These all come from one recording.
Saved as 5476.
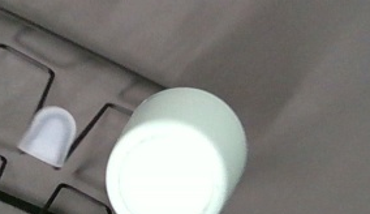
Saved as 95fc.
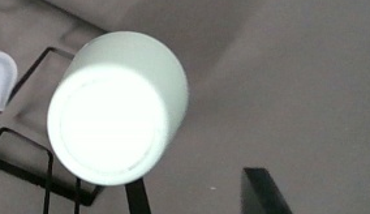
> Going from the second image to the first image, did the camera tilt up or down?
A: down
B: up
B
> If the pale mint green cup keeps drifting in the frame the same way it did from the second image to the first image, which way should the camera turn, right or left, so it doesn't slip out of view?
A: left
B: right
B
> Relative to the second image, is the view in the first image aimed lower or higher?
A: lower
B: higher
B
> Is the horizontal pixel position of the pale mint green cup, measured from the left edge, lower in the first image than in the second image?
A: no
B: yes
A
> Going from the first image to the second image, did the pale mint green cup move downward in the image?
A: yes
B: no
B
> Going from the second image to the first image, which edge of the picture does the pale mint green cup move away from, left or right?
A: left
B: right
A
